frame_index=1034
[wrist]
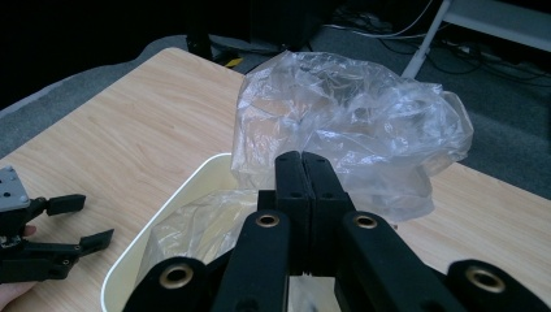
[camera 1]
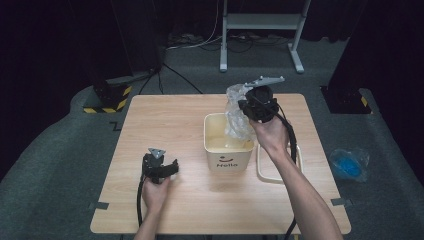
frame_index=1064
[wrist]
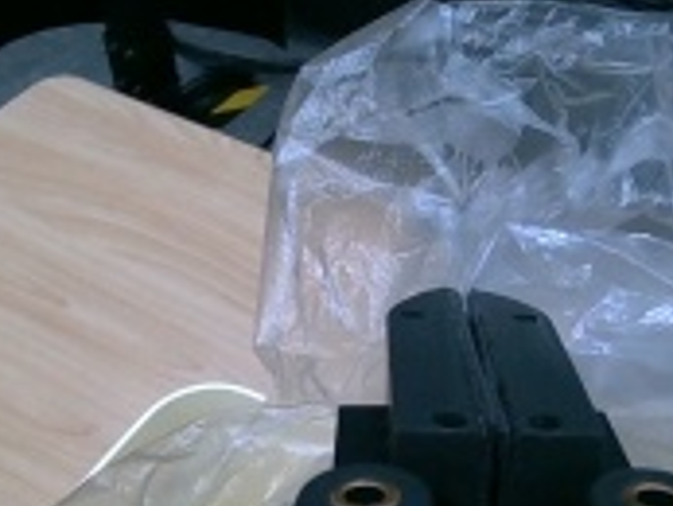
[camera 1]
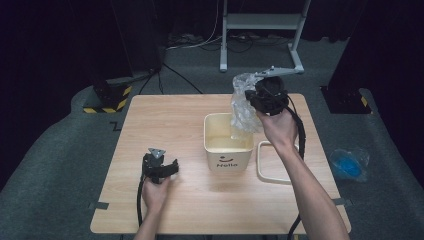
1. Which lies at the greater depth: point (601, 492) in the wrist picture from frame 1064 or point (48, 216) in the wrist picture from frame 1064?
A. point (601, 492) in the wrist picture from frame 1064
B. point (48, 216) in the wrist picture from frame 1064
B
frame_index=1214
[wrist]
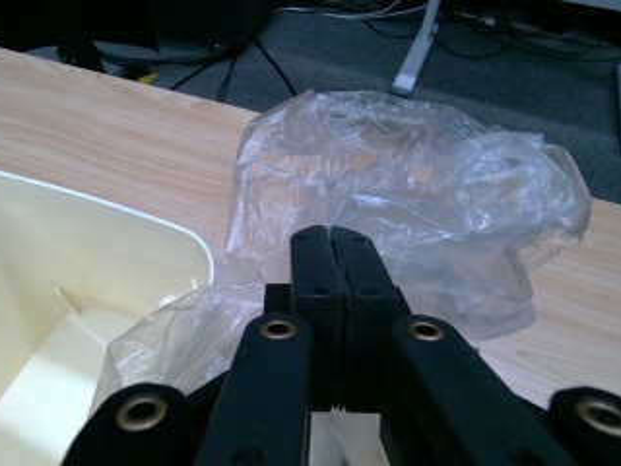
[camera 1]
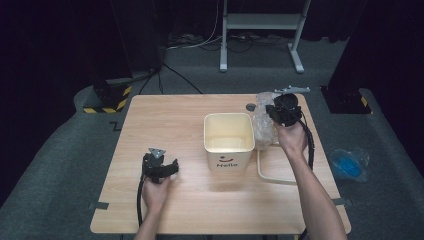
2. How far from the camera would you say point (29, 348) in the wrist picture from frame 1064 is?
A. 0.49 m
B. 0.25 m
A
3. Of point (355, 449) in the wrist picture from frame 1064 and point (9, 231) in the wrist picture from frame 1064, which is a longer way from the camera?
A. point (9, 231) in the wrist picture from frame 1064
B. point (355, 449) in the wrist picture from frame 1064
A
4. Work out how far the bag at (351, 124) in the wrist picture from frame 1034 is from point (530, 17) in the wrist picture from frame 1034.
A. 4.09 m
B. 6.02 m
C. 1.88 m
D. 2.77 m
C
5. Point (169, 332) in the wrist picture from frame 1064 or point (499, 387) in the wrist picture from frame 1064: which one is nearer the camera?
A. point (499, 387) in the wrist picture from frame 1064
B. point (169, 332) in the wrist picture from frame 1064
A
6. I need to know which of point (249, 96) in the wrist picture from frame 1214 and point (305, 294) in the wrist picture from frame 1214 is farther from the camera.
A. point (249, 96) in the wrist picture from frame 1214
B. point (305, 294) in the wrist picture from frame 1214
A
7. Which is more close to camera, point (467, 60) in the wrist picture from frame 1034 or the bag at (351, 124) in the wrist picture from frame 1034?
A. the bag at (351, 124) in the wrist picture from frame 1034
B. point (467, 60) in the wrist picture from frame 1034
A
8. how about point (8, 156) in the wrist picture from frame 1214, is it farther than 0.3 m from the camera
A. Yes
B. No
A
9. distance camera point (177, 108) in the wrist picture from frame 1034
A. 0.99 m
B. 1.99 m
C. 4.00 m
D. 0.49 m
D
